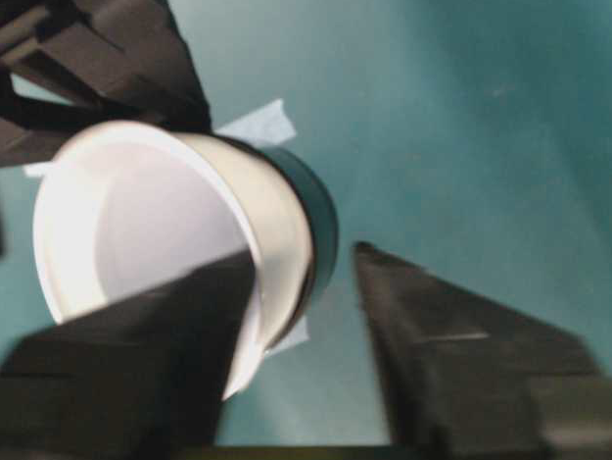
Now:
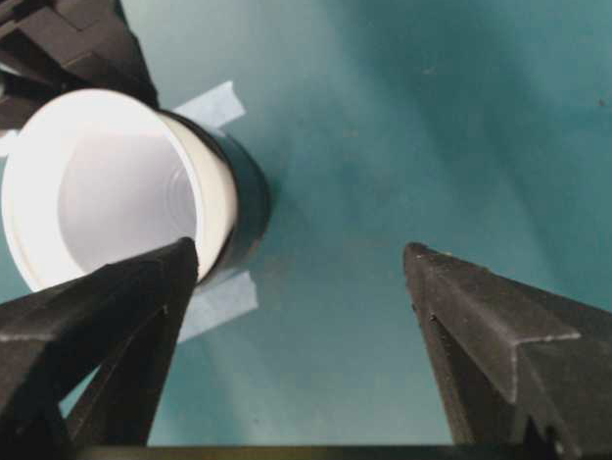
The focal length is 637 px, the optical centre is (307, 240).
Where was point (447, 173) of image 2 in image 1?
[513, 205]
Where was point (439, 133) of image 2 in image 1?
[506, 162]
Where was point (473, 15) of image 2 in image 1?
[550, 33]
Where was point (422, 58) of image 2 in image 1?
[491, 79]
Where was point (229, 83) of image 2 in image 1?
[279, 102]
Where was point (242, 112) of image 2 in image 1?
[292, 134]
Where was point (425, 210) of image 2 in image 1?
[488, 244]
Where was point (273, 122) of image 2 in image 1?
[326, 145]
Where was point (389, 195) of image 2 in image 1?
[449, 227]
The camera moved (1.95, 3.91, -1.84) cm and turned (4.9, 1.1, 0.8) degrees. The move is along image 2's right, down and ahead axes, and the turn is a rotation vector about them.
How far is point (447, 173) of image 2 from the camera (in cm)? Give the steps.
Match in image 1: (513, 205)
Lens distortion: small
Without the rotation = (513, 205) rotated by (-4.9, -1.1, -0.8) degrees = (499, 257)
Parallax in y = 257 - 173 = 84 px
Pixels from centre = 257 - 240 = 17 px
Depth = (focal length · move down - pixels from centre · move ahead) / parallax = (637 · 3.91 - 17 · (-1.84)) / 84 = (2490.67 - (-31.28)) / 84 = 2521.95 / 84 = 30.0 cm
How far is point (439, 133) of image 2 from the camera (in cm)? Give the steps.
Match in image 1: (506, 162)
Lens distortion: small
Without the rotation = (506, 162) rotated by (-4.9, -1.1, -0.8) degrees = (491, 214)
Parallax in y = 214 - 133 = 81 px
Pixels from centre = 214 - 240 = -26 px
Depth = (focal length · move down - pixels from centre · move ahead) / parallax = (637 · 3.91 - (-26) · (-1.84)) / 81 = (2490.67 - 47.84) / 81 = 2442.83 / 81 = 30.2 cm
